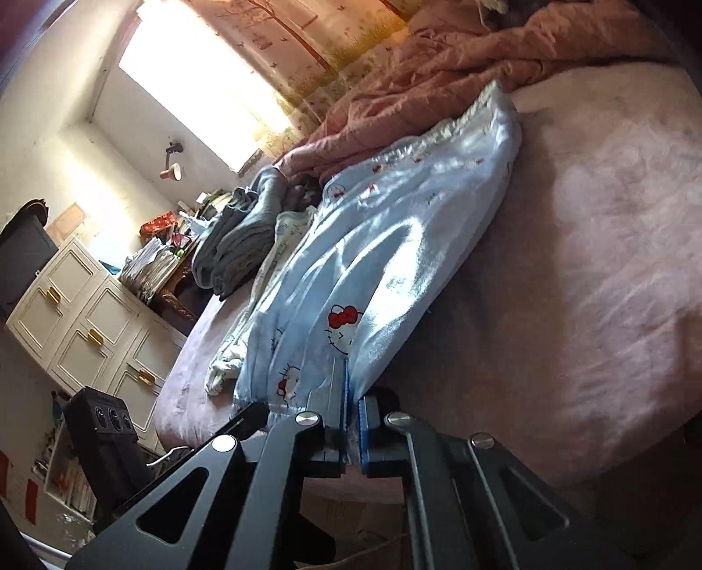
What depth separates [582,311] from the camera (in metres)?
0.086

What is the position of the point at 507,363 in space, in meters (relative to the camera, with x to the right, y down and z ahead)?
(0.071, 0.031, 0.104)

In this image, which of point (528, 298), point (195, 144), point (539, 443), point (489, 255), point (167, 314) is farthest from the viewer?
point (195, 144)

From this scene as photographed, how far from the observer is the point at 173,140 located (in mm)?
1370

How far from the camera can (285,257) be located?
452 millimetres

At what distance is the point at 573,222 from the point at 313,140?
1125 mm

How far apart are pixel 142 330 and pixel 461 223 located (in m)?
1.468

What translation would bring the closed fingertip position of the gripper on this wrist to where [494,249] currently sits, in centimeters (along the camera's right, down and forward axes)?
(8.6, -6.4, 1.6)

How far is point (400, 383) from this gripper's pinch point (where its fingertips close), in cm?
3.1

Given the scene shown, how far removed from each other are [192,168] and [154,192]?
1.608 ft

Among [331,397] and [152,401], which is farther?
[152,401]

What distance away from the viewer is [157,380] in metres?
1.027

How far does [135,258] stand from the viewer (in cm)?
108.1

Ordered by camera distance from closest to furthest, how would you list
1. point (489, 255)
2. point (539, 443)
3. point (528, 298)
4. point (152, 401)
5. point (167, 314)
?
point (539, 443) < point (528, 298) < point (489, 255) < point (152, 401) < point (167, 314)

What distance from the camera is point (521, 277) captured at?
0.395 ft

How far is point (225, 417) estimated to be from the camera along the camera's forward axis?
0.254 m

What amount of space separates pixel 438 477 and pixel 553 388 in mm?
69

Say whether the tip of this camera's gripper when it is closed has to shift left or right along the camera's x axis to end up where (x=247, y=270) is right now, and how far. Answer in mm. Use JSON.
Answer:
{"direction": "left", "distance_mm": 236}

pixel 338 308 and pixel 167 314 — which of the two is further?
pixel 167 314

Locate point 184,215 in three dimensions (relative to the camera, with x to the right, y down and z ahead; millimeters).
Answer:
(-1002, -484, 1353)

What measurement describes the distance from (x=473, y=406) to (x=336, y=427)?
6.4cm

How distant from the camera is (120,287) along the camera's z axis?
3.355ft

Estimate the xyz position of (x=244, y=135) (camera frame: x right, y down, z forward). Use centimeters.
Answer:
(-66.1, -99.7, 136.5)

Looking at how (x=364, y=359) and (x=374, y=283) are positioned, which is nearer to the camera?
(x=364, y=359)

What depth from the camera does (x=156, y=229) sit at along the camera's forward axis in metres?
1.443

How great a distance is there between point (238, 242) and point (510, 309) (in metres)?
0.525

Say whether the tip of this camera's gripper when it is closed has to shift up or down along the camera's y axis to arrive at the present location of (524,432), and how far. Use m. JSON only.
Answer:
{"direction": "down", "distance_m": 0.019}
